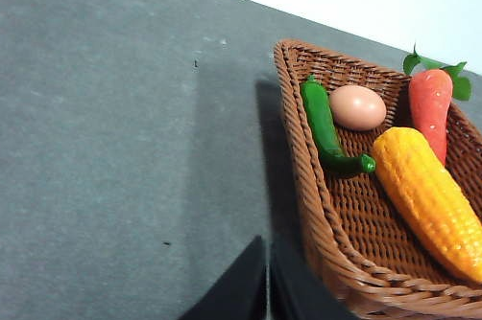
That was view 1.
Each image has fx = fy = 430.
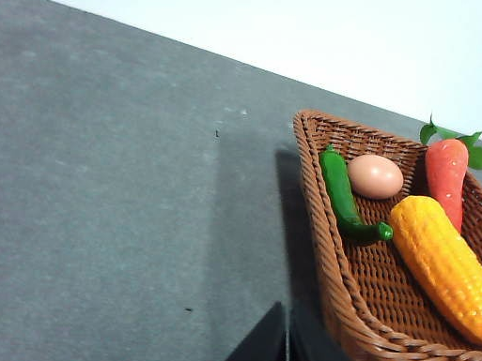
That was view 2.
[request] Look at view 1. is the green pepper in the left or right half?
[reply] right
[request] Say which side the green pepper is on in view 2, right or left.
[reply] right
